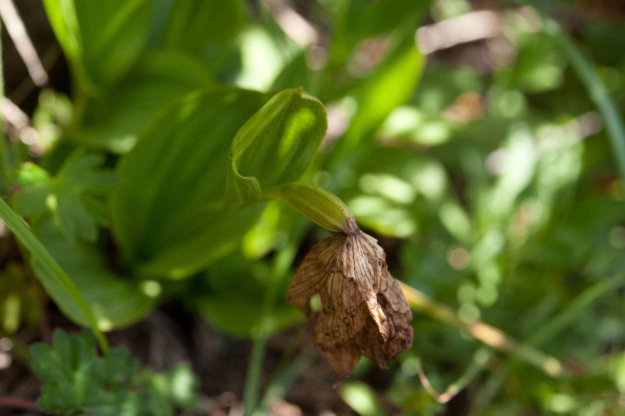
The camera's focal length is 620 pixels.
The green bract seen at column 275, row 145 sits 12.5 cm from the camera.
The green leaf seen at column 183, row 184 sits 16.6 cm from the camera.
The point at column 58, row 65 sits 21.1 cm from the camera.
